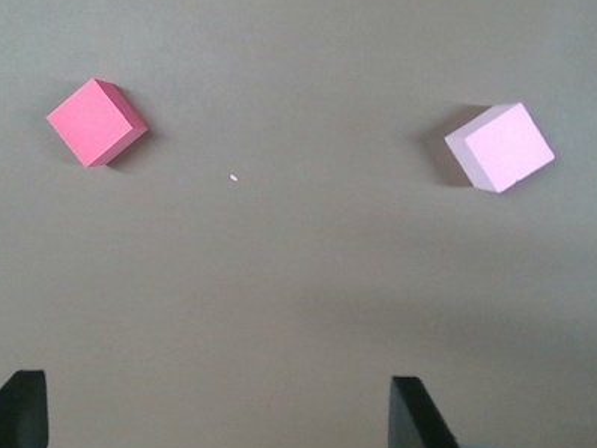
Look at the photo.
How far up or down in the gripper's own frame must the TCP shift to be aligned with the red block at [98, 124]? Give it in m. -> 0.09 meters up.
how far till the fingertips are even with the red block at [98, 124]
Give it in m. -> 0.39 meters.
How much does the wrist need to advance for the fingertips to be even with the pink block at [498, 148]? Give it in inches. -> 14 inches.
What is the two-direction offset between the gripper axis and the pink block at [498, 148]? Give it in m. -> 0.23 meters right and 0.06 meters up.
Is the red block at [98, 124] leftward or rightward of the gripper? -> Left.
